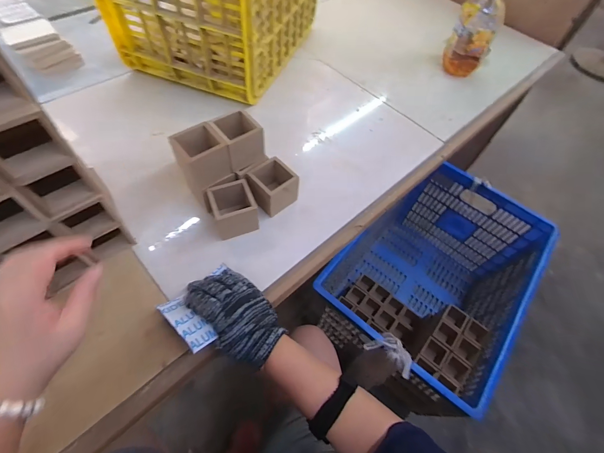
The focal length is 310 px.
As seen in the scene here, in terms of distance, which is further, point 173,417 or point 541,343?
point 541,343

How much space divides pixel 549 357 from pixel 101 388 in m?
1.413

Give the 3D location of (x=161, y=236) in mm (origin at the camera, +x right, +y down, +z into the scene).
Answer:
(-222, 16, 491)

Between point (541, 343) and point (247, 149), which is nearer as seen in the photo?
point (247, 149)

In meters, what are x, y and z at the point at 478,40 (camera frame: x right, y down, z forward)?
(0.395, -0.418, 0.693)

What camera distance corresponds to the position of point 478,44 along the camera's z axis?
2.297ft

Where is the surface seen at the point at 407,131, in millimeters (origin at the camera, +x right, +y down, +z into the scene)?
(219, -198, 644)

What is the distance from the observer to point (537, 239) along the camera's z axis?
0.984 metres

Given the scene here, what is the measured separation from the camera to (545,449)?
1012 millimetres

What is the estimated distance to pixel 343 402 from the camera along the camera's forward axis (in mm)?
366

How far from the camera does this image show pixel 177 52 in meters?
0.614

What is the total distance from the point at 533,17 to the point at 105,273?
4.105 feet

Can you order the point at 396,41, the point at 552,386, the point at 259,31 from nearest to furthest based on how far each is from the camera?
the point at 259,31 → the point at 396,41 → the point at 552,386

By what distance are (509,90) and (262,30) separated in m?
0.615

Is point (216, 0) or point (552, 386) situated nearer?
point (216, 0)

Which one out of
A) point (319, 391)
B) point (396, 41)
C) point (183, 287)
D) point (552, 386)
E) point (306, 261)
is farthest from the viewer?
point (552, 386)

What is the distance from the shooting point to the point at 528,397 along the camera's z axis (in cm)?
110.7

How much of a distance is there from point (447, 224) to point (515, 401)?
66.3 centimetres

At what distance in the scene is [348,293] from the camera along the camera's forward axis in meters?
1.078

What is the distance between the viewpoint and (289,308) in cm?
109.0

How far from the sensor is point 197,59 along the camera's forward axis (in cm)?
61.3

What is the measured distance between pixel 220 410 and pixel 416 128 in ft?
3.137

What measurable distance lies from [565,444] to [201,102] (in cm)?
152.6
